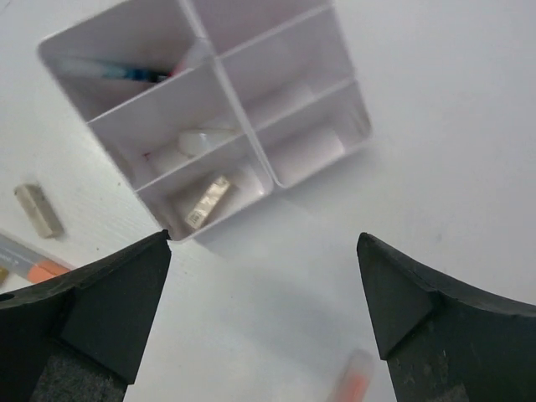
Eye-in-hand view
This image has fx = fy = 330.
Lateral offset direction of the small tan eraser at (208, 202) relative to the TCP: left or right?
The small tan eraser at (208, 202)? left.
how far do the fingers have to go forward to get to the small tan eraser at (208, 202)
10.7 cm from the fingertips.
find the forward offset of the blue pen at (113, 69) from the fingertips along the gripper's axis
Around 14.3 cm forward.
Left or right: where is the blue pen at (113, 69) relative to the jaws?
From what I can see, left.
